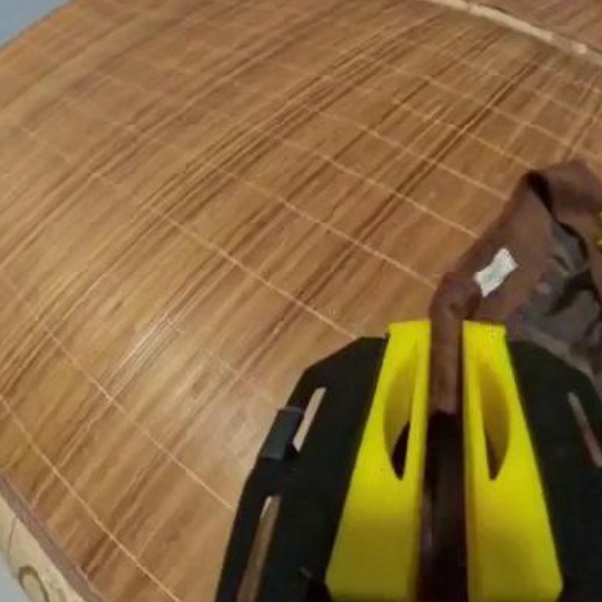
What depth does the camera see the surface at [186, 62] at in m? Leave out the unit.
0.596
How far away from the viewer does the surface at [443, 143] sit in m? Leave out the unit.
0.424
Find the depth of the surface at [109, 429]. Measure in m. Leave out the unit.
0.320
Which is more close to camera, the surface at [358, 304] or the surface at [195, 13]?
surface at [358, 304]
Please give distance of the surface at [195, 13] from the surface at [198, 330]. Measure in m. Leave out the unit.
0.656
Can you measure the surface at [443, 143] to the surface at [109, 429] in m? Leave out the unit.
0.407
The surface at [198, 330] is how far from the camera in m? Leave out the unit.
0.351
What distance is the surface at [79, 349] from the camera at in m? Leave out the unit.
0.363
